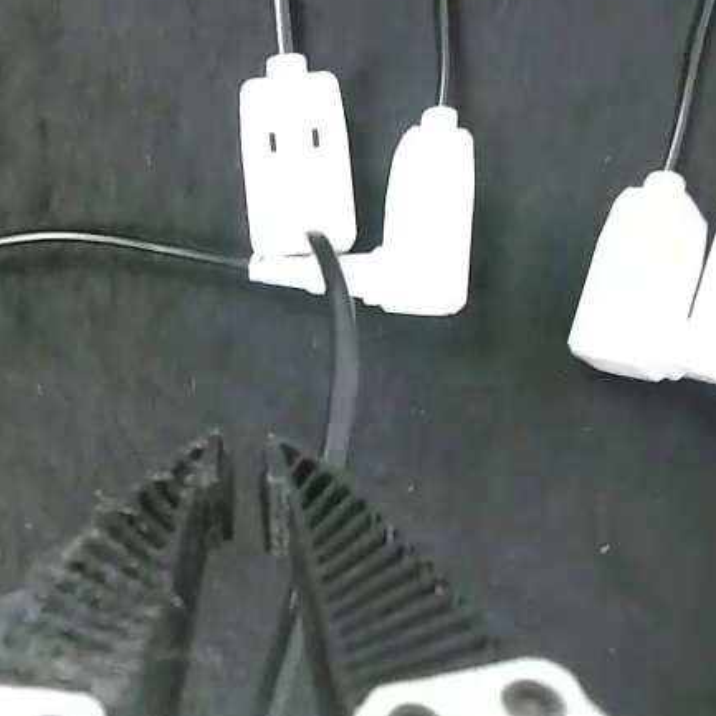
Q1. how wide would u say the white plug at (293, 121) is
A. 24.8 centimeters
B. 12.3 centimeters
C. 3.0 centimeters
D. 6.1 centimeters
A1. C. 3.0 centimeters

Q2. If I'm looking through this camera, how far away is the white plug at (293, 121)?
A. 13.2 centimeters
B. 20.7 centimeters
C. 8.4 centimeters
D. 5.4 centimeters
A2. B. 20.7 centimeters

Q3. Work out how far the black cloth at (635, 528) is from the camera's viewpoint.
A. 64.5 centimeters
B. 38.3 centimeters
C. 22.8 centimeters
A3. C. 22.8 centimeters

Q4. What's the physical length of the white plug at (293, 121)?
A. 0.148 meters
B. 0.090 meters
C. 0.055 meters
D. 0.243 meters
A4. C. 0.055 meters

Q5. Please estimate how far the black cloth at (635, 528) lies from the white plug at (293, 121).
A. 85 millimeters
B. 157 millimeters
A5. B. 157 millimeters

